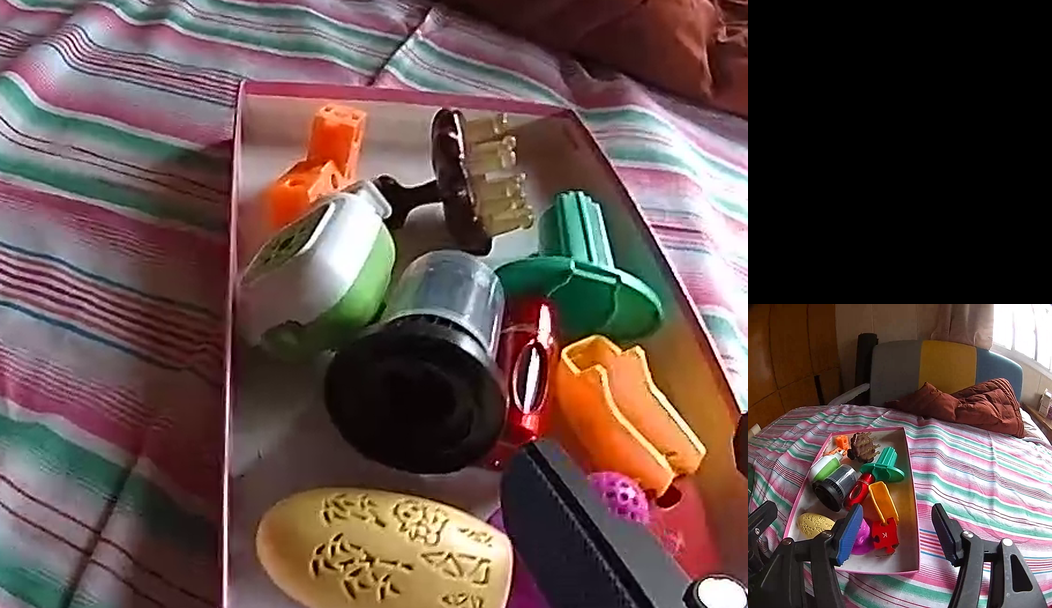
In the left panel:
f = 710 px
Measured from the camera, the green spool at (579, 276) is 272mm away.
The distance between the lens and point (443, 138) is 286mm.
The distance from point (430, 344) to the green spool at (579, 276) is 94mm.
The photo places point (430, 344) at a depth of 208mm.
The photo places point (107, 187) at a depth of 317mm.
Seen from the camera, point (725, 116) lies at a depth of 505mm.
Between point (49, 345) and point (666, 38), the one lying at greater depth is point (666, 38).
